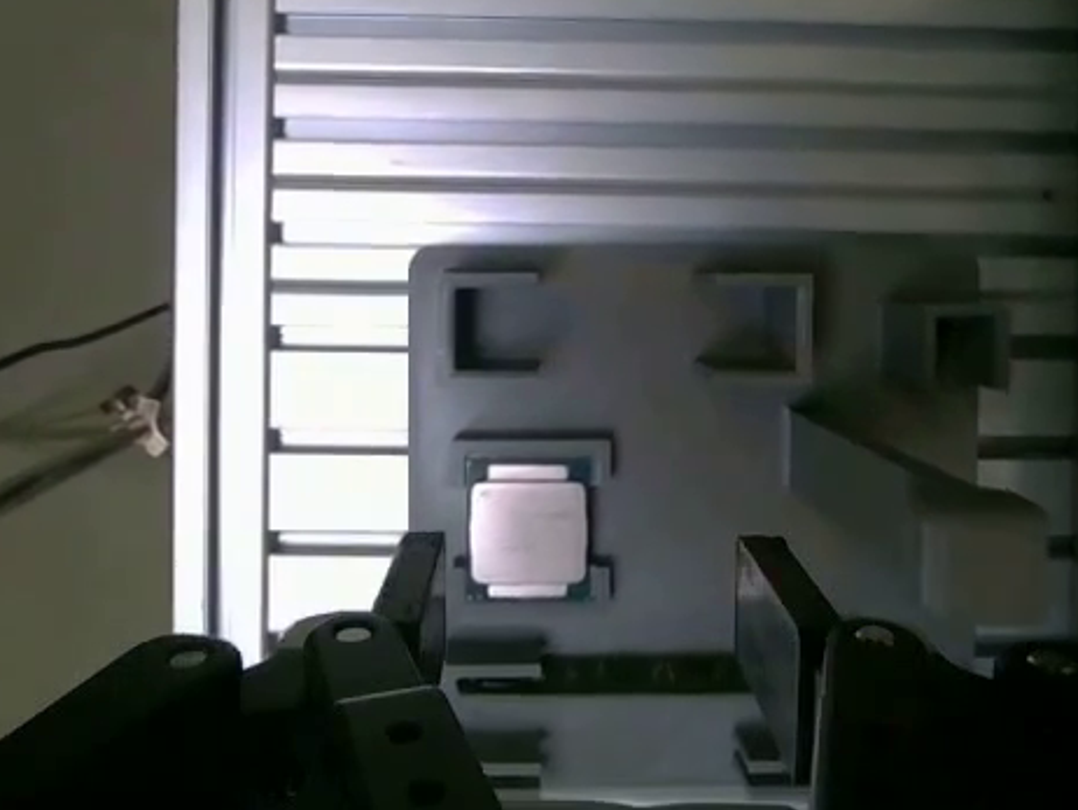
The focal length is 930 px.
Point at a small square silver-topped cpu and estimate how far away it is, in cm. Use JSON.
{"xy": [528, 526], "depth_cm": 33.5}
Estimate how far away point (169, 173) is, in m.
1.172
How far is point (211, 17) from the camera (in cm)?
34.9
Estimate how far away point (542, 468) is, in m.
0.336
